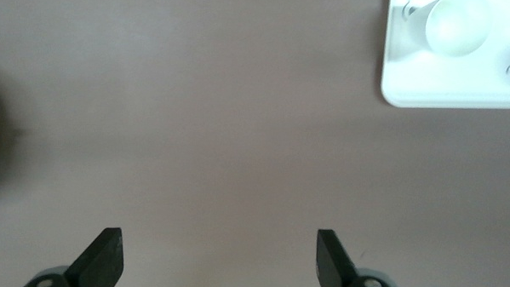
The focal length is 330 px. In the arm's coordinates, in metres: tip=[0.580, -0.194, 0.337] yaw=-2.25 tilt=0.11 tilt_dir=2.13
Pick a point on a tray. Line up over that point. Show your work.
Tray: pixel (443, 88)
Spot straight below the gripper: (241, 118)
Error right in the image ≈ 0.294 m
Error up in the image ≈ 0.042 m
Image right, in the arm's axes = (cos(yaw), sin(yaw)) = (cos(-2.25), sin(-2.25)) = (-0.628, -0.778)
Image up, in the arm's axes = (-sin(yaw), cos(yaw)) = (0.778, -0.628)
Move = error right × image right + error up × image up = 0.294 × (-0.628, -0.778) + 0.042 × (0.778, -0.628) = (-0.152, -0.255) m
Goal = tip + move = (0.580, -0.194) + (-0.152, -0.255) = (0.428, -0.449) m
Distance to move = √((-0.152)² + (-0.255)²) = 0.297 m
Already lined up (within 0.02 m)? 0.297 ≥ 0.02, so no
